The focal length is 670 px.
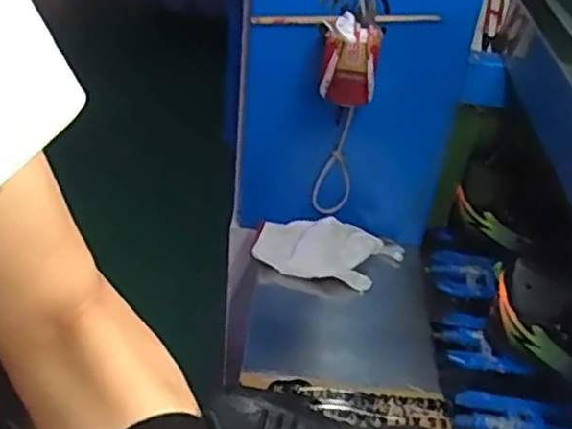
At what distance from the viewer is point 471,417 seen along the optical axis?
79.5 cm

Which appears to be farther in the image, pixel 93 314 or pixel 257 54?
pixel 257 54

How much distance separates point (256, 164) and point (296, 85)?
13.2 cm

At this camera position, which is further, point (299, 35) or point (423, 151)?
point (423, 151)

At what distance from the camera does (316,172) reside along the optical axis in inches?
37.63

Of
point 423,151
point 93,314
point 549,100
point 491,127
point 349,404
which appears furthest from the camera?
point 423,151

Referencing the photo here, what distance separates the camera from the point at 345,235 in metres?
0.949

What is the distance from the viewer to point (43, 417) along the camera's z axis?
1.209 ft

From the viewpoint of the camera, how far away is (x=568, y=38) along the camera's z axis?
0.724m

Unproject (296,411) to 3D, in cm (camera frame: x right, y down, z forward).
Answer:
(1.1, 21.0, 72.3)

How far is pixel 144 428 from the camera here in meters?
0.345

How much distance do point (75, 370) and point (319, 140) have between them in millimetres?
624

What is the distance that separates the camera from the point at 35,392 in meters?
0.371

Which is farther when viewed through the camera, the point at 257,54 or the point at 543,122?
the point at 257,54

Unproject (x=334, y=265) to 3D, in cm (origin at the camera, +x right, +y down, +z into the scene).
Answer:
(6.7, 6.9, 91.4)

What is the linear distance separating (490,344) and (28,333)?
0.679 m

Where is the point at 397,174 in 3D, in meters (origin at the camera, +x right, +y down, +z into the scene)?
(0.191, -0.069, 1.135)

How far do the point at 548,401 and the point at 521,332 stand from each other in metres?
0.087

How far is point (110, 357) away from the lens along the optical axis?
360 millimetres

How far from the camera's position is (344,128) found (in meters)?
0.916

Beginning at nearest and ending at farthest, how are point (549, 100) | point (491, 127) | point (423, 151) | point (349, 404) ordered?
1. point (549, 100)
2. point (349, 404)
3. point (491, 127)
4. point (423, 151)

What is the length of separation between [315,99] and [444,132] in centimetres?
24.6

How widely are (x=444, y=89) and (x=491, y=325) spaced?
0.355 metres
